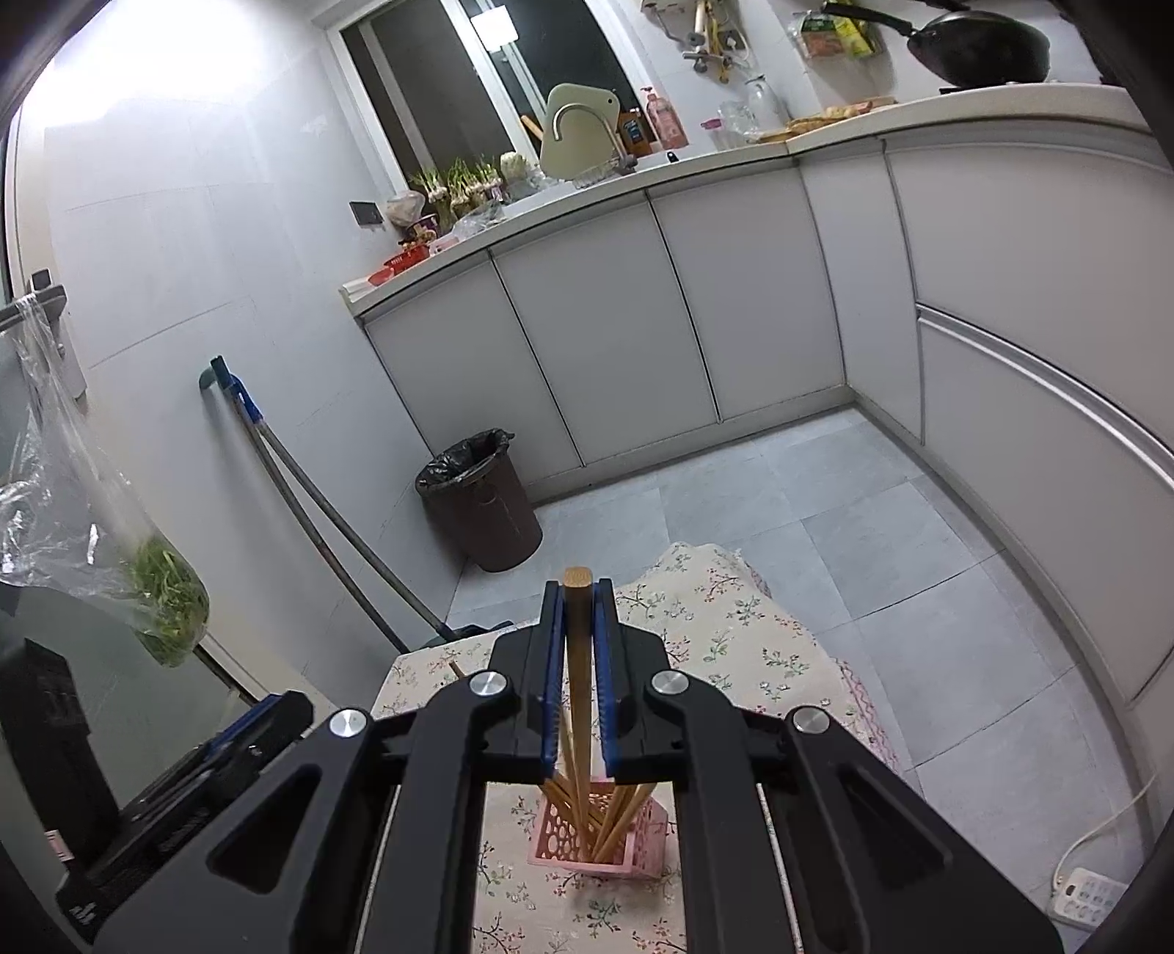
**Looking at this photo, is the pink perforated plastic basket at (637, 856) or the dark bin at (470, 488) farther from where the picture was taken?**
The dark bin

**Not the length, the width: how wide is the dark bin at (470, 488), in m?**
About 0.234 metres

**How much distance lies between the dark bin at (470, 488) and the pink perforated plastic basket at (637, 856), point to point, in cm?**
About 88.4 centimetres

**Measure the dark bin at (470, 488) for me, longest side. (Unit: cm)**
About 36.2 centimetres

